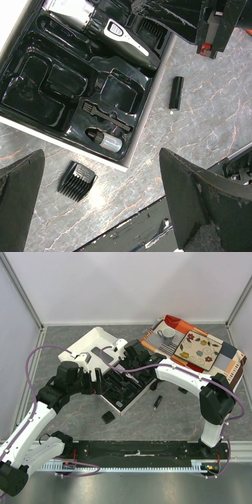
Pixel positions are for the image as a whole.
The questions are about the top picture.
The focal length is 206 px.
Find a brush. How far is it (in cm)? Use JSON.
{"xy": [106, 115], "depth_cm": 28.9}
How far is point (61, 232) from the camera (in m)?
0.32
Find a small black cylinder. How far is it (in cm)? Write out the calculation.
Pixel: (175, 93)
Opposite edges: (173, 109), (178, 76)
Span in the image = √((178 - 173)² + (109 - 76)²) = 33 px
Actual span ≈ 6.7 cm
Depth = focal length · actual span / span in the image = 206 · 6.7 / 33 = 41.8 cm
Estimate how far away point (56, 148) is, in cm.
31.3
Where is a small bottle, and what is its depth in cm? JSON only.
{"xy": [109, 140], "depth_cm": 28.7}
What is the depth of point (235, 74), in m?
0.50
